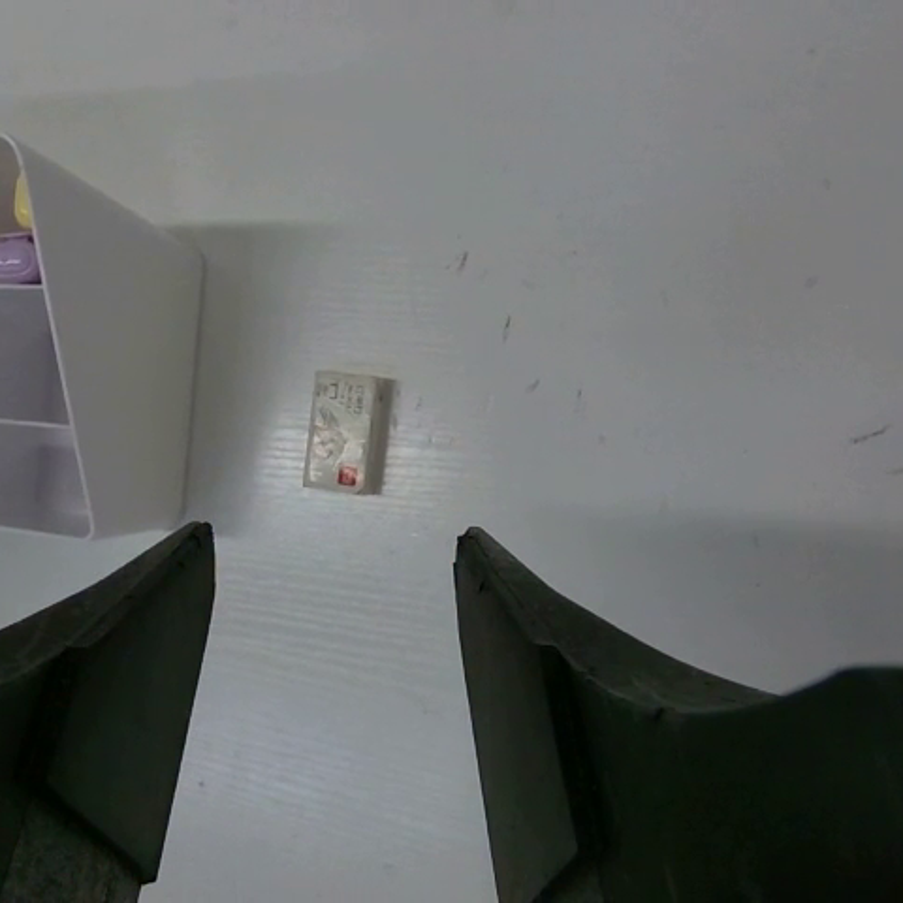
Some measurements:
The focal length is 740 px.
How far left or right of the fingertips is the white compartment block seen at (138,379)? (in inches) left: 3.7 inches
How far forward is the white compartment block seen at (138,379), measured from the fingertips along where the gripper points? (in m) about 0.149 meters
